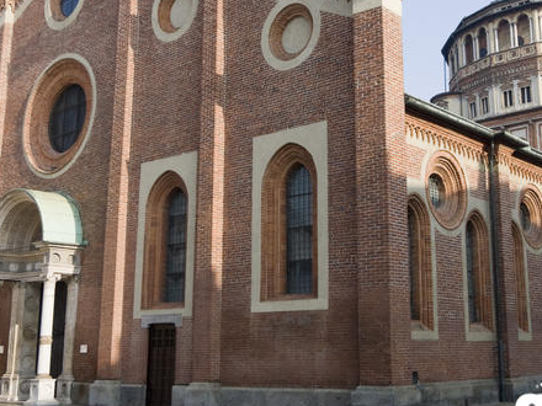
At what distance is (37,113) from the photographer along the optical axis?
24.4 m

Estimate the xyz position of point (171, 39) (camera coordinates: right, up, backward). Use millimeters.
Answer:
(-2596, 4289, -20204)

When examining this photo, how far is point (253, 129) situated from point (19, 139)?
1012 cm

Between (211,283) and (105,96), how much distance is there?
7.13 meters

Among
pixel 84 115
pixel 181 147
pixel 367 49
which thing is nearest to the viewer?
pixel 367 49

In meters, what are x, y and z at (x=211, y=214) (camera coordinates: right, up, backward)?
(-1.36, -0.26, -17.77)

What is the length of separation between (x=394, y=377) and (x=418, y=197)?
14.6 feet

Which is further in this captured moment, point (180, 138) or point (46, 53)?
point (46, 53)

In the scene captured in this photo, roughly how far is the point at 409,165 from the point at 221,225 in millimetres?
4550

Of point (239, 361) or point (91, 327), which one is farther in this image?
point (91, 327)

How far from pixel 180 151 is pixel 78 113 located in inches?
218

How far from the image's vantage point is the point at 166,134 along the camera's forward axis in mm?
19638

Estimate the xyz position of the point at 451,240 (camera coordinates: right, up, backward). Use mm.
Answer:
(4261, -892, -17910)

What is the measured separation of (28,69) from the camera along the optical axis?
24846 millimetres

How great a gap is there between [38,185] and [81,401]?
22.4ft

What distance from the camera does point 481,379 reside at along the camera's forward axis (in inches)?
702

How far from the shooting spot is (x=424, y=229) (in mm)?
17190

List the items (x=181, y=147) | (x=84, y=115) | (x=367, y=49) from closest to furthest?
(x=367, y=49), (x=181, y=147), (x=84, y=115)

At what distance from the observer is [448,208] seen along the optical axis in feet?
59.8

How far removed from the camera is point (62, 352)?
21887 mm

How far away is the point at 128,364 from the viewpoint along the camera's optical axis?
1940 cm

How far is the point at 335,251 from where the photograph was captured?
15700 millimetres

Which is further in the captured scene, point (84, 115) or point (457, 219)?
point (84, 115)
